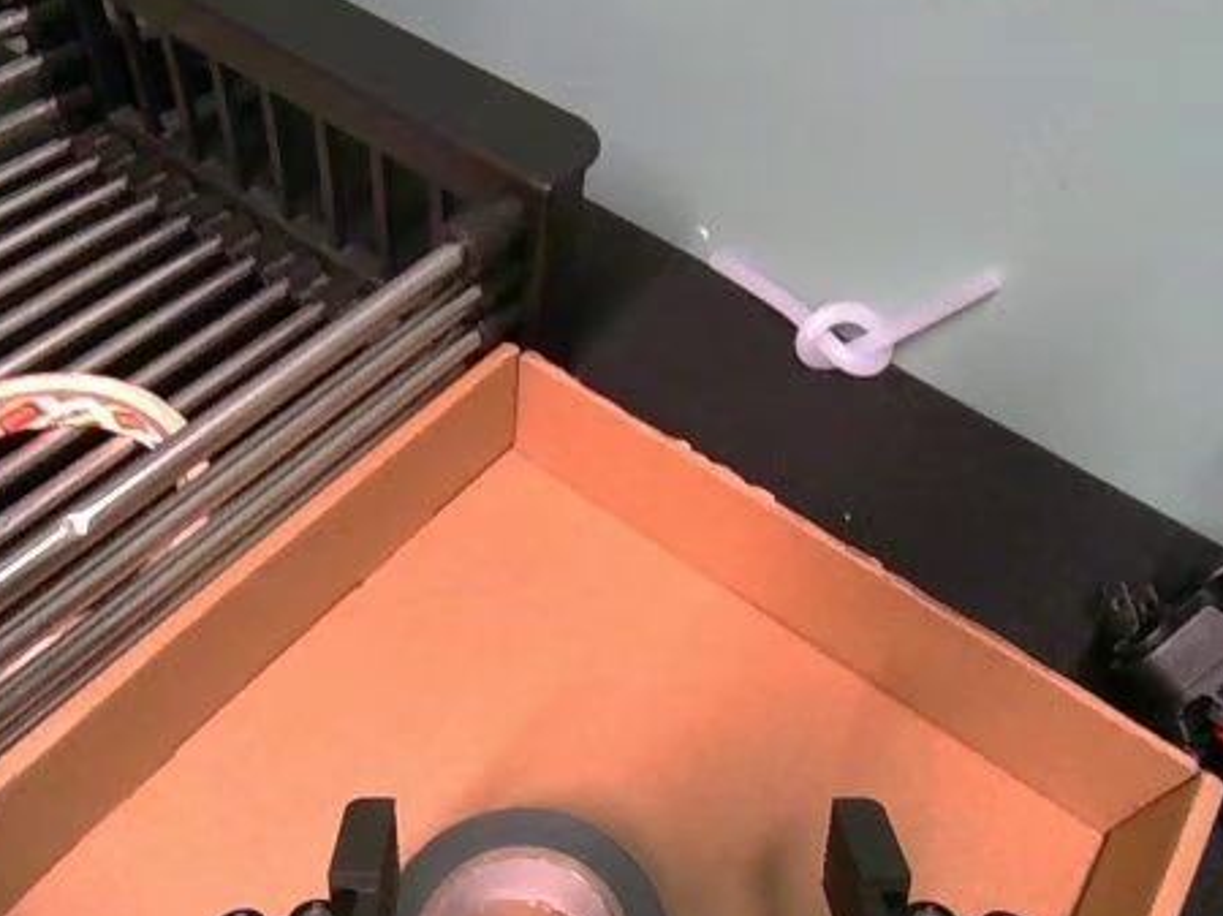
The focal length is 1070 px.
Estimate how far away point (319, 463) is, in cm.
25.6
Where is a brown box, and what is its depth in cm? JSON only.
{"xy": [536, 604], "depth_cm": 28.7}
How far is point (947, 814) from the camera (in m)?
0.258
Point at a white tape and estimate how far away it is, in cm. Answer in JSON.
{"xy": [42, 400], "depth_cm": 29.2}
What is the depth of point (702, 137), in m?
0.348
